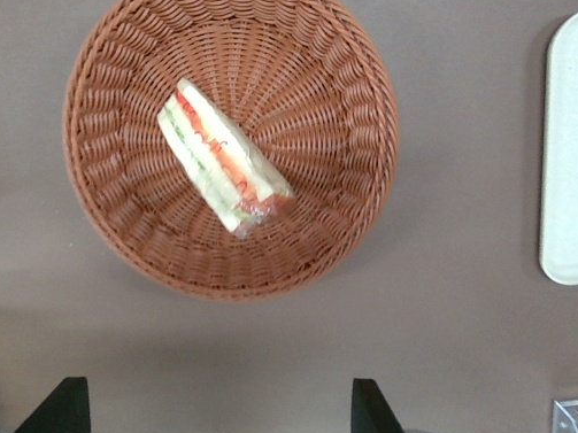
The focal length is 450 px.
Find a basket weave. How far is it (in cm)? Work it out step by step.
Location: (280, 56)
Edges: (64, 129), (397, 129)
Apparent size = 397 - 64 = 333 px
Physical size ≈ 28.5 cm
Depth = focal length · physical size / apparent size = 450 · 28.5 / 333 = 38.5 cm
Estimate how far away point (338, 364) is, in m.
0.521
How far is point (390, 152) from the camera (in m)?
0.379
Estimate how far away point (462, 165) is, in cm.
43.8
